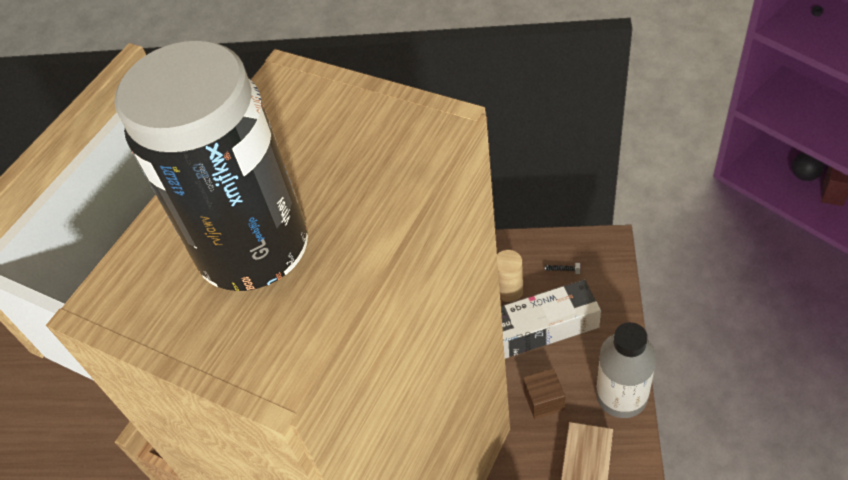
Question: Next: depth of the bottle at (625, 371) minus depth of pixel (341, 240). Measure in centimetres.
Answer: 33.1 centimeters

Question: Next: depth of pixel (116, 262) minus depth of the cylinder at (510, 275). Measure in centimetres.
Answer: -44.6 centimeters

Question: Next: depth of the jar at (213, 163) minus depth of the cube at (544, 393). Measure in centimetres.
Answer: -48.9 centimeters

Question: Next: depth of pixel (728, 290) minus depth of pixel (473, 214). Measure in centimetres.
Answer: 134.0 centimeters

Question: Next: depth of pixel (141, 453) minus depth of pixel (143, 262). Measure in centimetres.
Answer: 29.8 centimeters

